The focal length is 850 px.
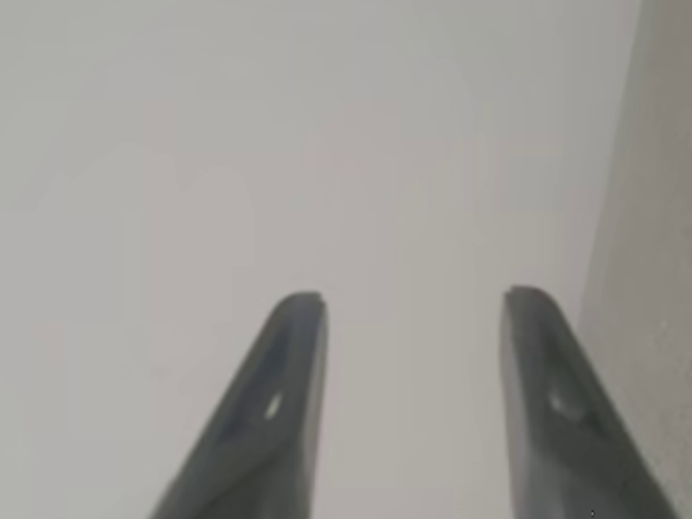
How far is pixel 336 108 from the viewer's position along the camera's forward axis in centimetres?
62.5

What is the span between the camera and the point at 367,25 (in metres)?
0.59

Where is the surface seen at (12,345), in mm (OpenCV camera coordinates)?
(-277, 70, 738)

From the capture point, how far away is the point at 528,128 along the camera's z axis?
63.7cm

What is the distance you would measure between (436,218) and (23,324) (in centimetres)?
35.1

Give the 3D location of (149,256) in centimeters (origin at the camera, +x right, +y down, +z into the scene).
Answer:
(-15.6, -0.3, 69.4)

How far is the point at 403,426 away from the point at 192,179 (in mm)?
305

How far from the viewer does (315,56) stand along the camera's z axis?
23.75 inches

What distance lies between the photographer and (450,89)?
2.032 ft

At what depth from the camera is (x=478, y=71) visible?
611 mm

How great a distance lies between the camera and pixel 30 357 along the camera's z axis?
74.5 centimetres

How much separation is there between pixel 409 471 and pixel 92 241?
35.1 centimetres

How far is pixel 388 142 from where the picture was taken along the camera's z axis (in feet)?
2.11

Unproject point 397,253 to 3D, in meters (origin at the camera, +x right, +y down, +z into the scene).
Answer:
(0.042, -0.005, 0.700)

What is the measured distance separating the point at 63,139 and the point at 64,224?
0.07 meters

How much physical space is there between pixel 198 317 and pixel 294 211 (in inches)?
5.15

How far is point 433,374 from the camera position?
77.3 cm
